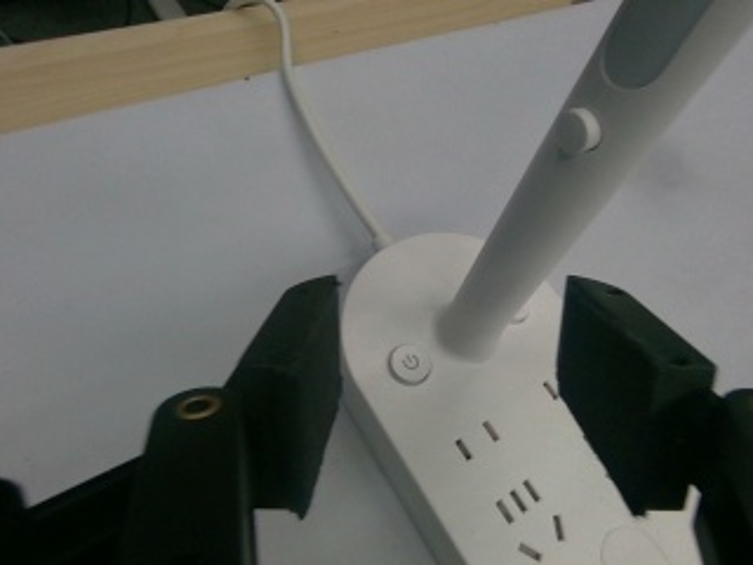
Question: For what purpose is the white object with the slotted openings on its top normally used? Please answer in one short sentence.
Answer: It is normally used to supply electrical power to devices that are plugged into it.

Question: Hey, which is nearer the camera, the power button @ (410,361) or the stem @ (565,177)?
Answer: The stem is nearer.

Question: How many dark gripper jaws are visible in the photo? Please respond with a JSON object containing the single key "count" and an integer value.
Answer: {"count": 2}

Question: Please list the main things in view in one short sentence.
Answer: The view contains a white power strip with an upright post, a white cable, a pale surface with a wooden edge, and the dark jaws of a gripper.

